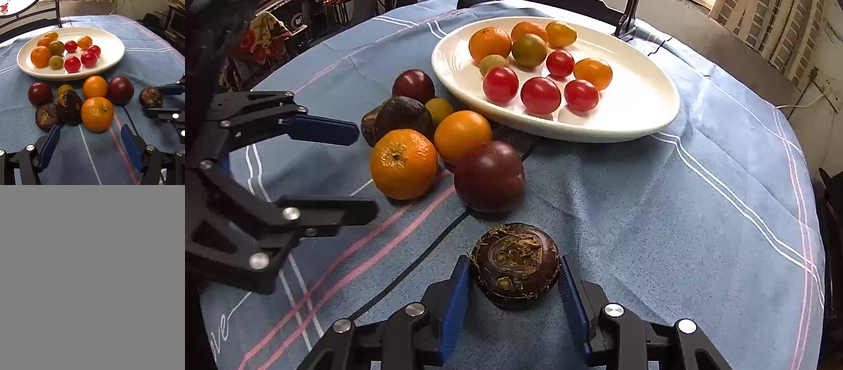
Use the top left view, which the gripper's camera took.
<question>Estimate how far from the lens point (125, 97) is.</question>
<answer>roughly 151mm</answer>
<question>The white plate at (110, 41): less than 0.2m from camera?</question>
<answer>nope</answer>
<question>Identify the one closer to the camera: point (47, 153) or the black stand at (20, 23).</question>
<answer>point (47, 153)</answer>
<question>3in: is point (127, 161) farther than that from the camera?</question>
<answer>yep</answer>
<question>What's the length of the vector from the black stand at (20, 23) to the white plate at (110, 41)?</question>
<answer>roughly 1063mm</answer>
